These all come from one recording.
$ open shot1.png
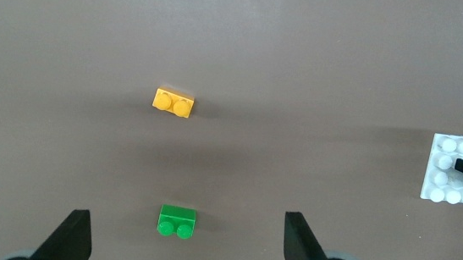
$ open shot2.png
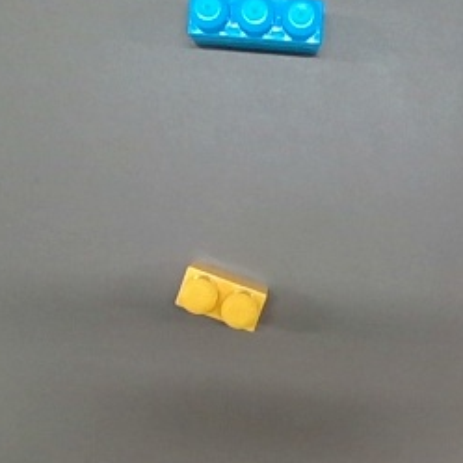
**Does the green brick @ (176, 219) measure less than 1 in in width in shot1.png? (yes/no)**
no

